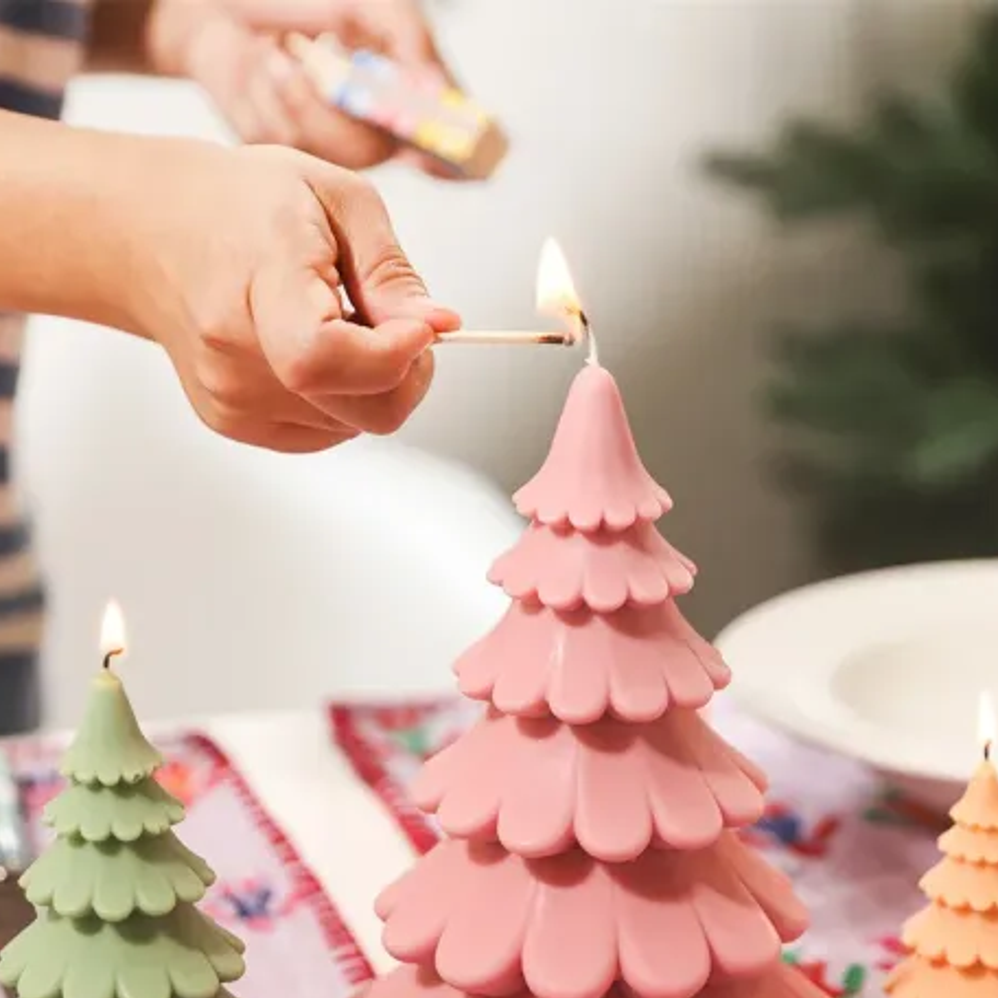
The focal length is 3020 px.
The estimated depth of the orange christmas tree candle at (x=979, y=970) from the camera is 90.2 cm.
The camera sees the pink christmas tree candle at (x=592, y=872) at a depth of 85.0 cm.
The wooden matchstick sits 83.5 cm from the camera.
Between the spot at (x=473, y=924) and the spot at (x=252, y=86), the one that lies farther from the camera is the spot at (x=252, y=86).
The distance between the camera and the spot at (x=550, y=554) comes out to 84.7 cm.
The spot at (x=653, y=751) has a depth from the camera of 85.0 cm.
